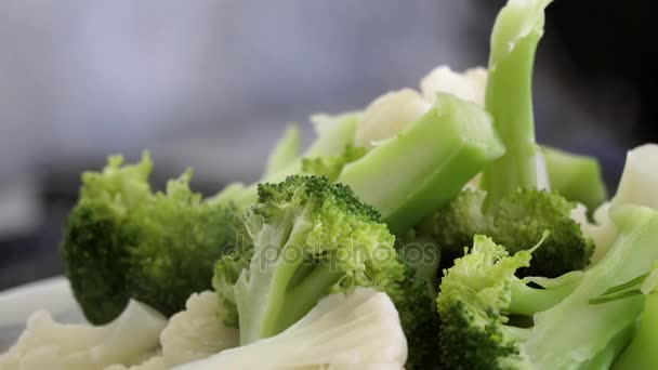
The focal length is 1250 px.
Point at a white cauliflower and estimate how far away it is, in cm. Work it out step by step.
Pixel: (416, 103)
Opposite edges: (356, 131), (486, 70)
Size in the image = sqrt((486 - 356)^2 + (131 - 70)^2) = 144 px
Actual size: about 4.1 cm
Depth = focal length * actual size / size in the image = 1250 * 4.1 / 144 = 35.6 cm
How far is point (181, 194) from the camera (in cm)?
36.1
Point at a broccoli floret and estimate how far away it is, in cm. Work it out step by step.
Pixel: (305, 254)
Opposite edges: (223, 302), (377, 213)
Size in the image = sqrt((377 - 223)^2 + (302 - 213)^2) = 178 px
Actual size: about 3.9 cm
Depth = focal length * actual size / size in the image = 1250 * 3.9 / 178 = 27.4 cm
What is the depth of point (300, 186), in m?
0.280
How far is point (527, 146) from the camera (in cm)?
32.4
